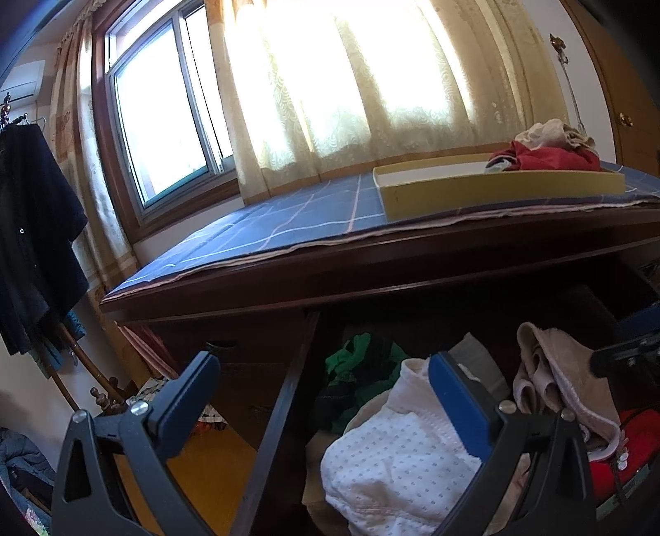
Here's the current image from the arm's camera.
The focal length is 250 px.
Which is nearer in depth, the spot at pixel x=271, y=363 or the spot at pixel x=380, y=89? The spot at pixel x=271, y=363
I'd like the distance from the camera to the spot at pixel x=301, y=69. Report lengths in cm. 53.5 cm
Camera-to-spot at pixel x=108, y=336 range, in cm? 94.7 cm
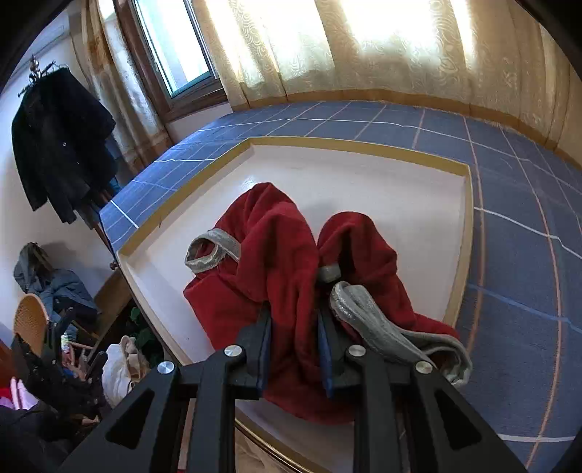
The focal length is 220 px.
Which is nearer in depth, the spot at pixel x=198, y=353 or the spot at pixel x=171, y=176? The spot at pixel x=198, y=353
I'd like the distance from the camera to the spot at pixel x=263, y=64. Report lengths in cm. 46.6 cm
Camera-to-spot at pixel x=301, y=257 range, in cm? 10.9 cm
